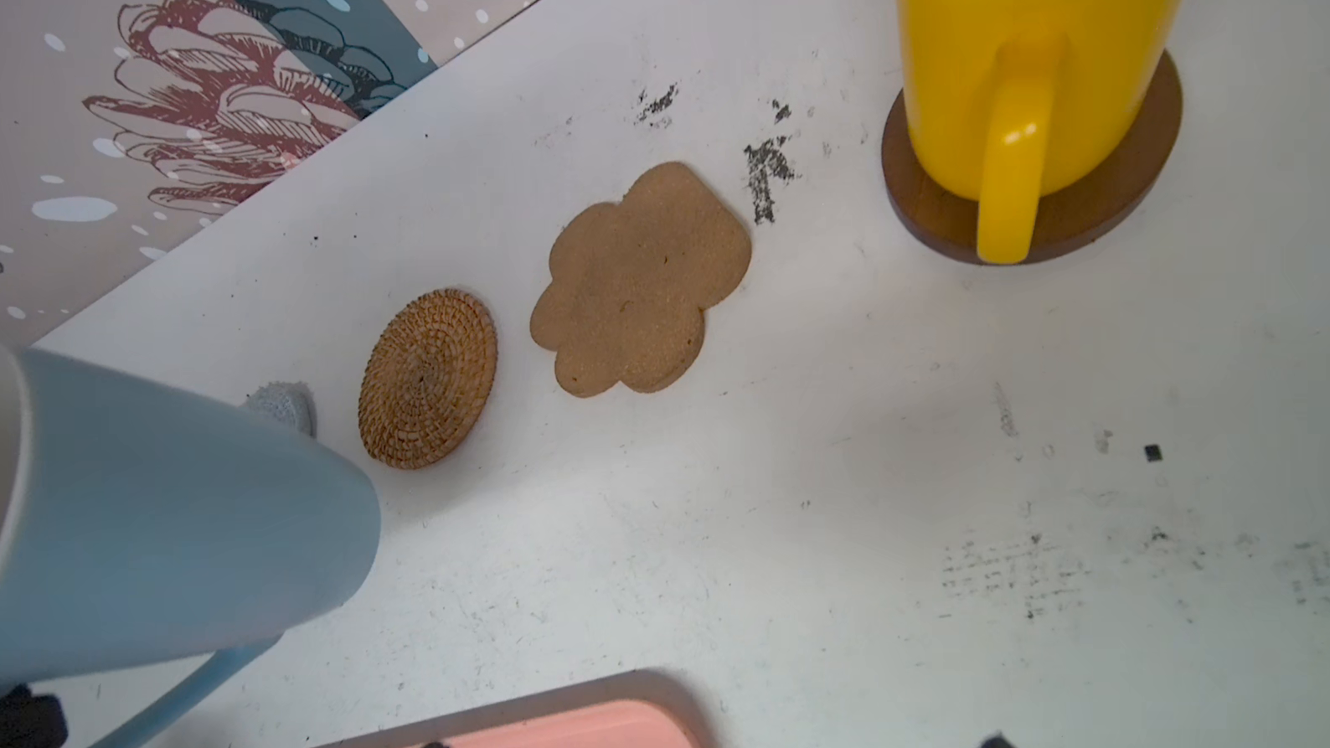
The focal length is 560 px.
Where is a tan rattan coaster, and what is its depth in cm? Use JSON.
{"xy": [425, 377], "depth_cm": 34.0}
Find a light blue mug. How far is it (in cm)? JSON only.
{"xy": [140, 516], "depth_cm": 14.8}
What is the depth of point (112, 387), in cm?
15.5
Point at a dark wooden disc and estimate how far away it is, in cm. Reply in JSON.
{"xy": [1092, 214], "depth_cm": 21.4}
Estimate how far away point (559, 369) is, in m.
0.30
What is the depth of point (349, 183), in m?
0.43
